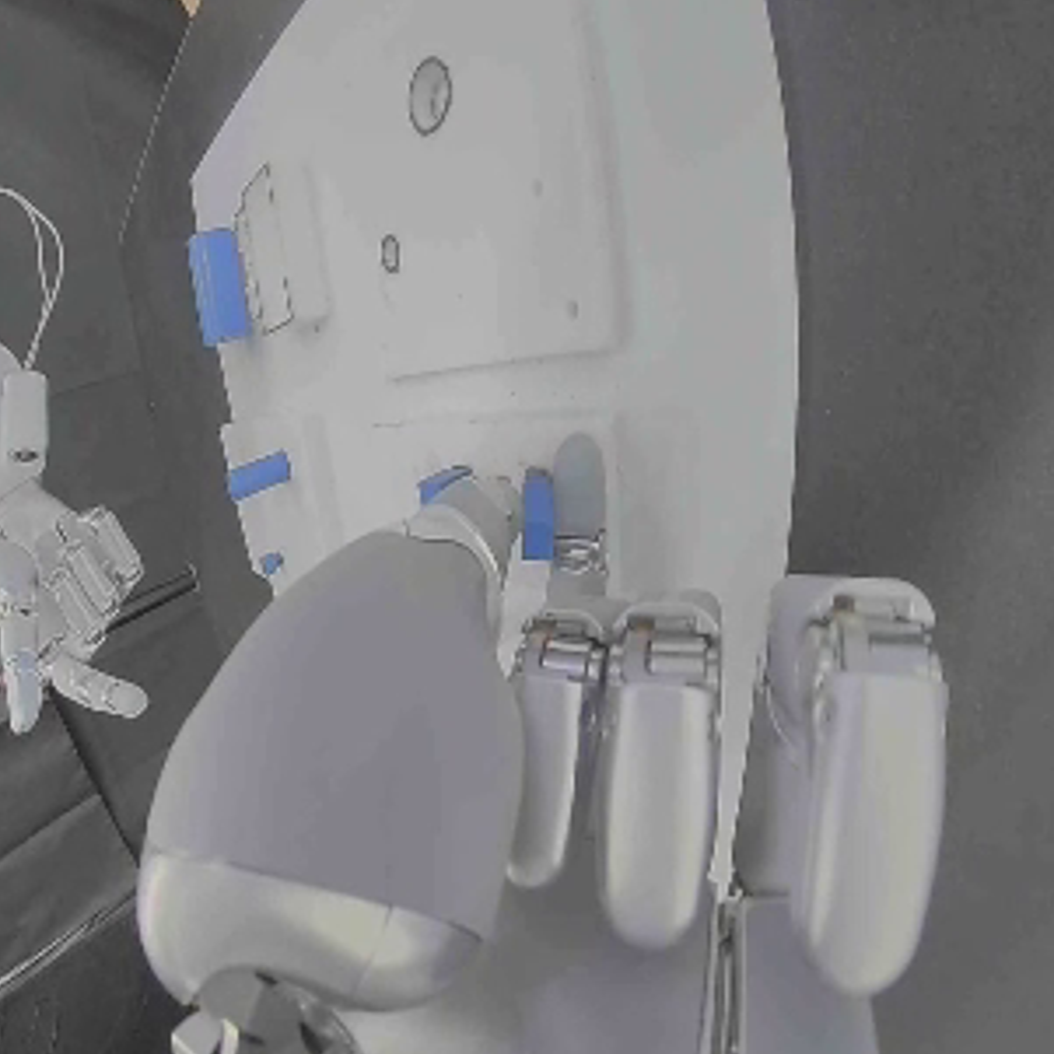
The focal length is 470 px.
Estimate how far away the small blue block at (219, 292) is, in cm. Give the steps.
Physical span ≈ 5.9 cm
Opposite edges: (210, 234), (228, 341)
Span in pixels = sqrt((228 - 210)^2 + (341 - 234)^2) = 109 px
Distance from the camera = focal length * physical span / span in pixels = 470 * 5.9 / 109 = 25.4 cm
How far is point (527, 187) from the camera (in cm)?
12.7
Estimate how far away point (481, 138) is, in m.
0.131
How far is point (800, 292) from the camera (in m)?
0.095
